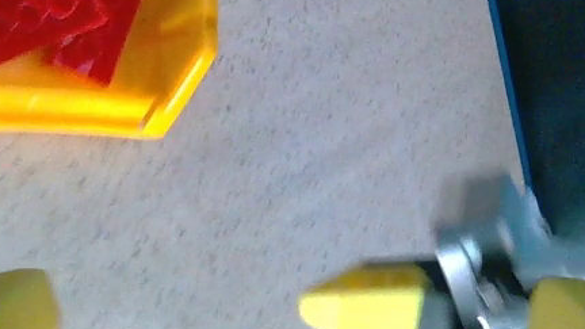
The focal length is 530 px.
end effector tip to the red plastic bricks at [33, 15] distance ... 8.1 inches
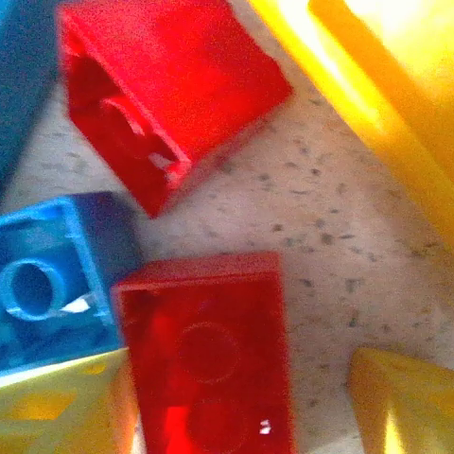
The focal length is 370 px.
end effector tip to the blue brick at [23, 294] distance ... 2.1 inches
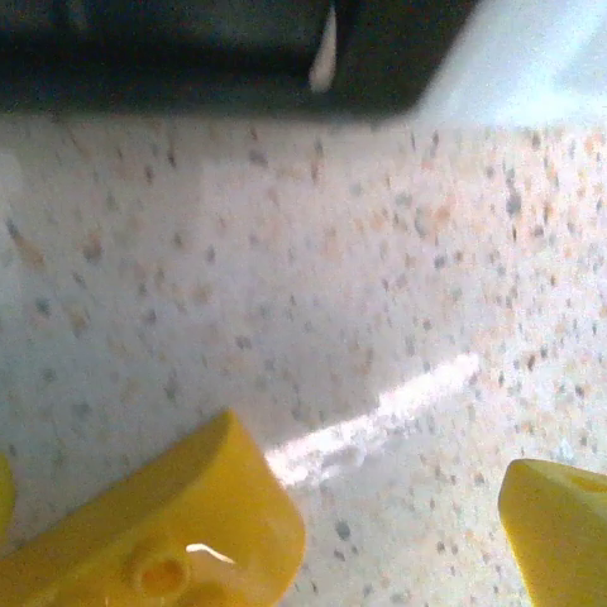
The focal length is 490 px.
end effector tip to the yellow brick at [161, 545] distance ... 0.8 inches
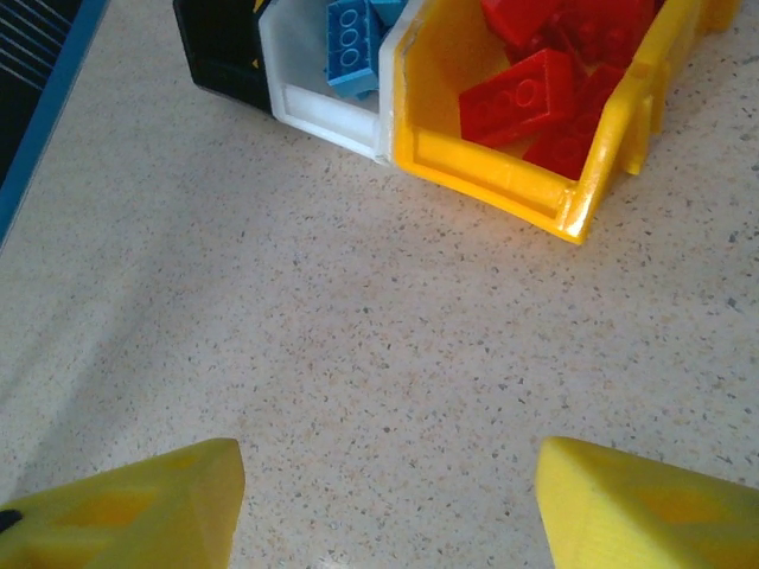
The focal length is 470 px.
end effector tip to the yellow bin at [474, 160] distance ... 7.2 inches
